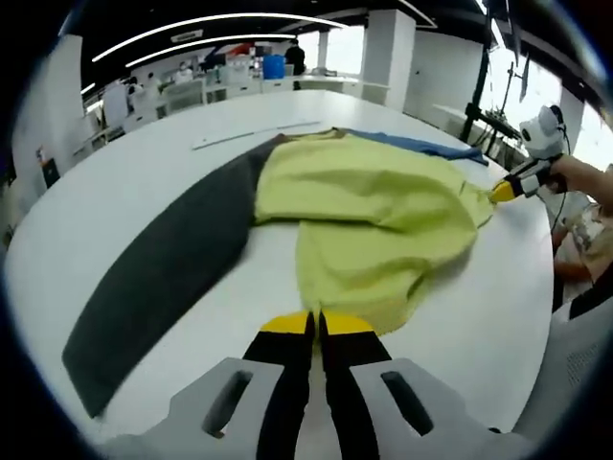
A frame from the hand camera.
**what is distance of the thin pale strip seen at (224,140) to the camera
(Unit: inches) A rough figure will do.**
That's 13 inches.

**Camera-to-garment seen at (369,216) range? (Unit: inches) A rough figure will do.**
About 7 inches.

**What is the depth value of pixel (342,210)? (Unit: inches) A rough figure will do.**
Its depth is about 7 inches.

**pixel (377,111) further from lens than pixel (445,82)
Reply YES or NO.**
NO

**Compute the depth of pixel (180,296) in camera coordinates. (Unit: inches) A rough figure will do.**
5 inches or so.

